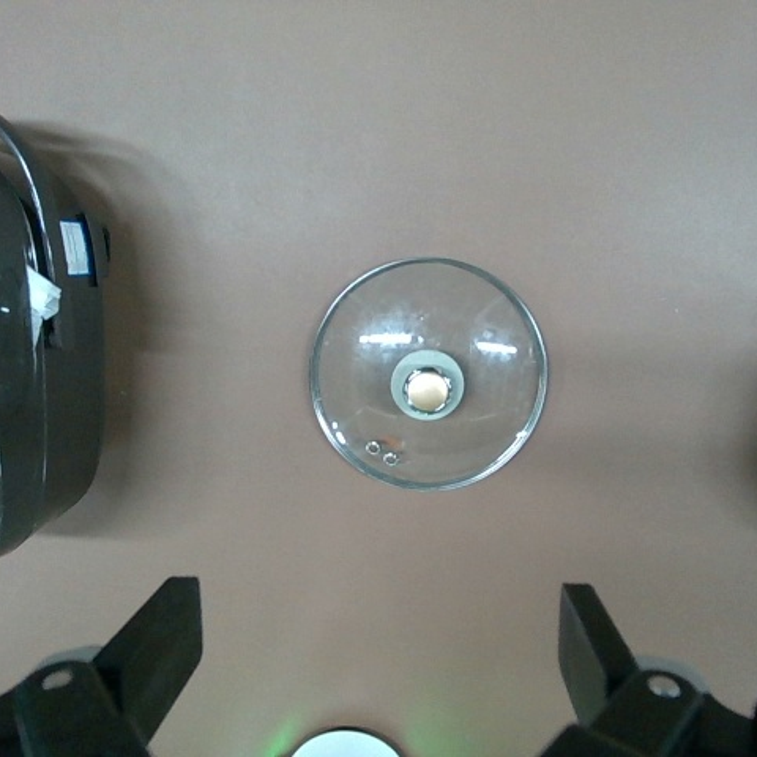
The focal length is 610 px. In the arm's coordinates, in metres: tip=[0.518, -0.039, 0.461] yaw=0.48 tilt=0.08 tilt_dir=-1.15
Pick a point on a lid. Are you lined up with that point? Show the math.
Lid: at (431, 361)
Going straight down, the gripper lands at: (410, 379)
Error right in the image ≈ 0.019 m
Error up in the image ≈ 0.015 m
Image right, in the arm's axes = (cos(yaw), sin(yaw)) = (cos(0.48), sin(0.48)) = (0.887, 0.462)
Image up, in the arm's axes = (-sin(yaw), cos(yaw)) = (-0.462, 0.887)
Move = error right · image right + error up · image up = 0.019 · (0.887, 0.462) + 0.015 · (-0.462, 0.887) = (0.010, 0.022) m
Target = tip + move = (0.518, -0.039) + (0.010, 0.022) = (0.528, -0.017) m
Length of the move = √(0.010² + 0.022²) = 0.024 m
Lined up (within 0.02 m)? 0.024 ≥ 0.02, so no
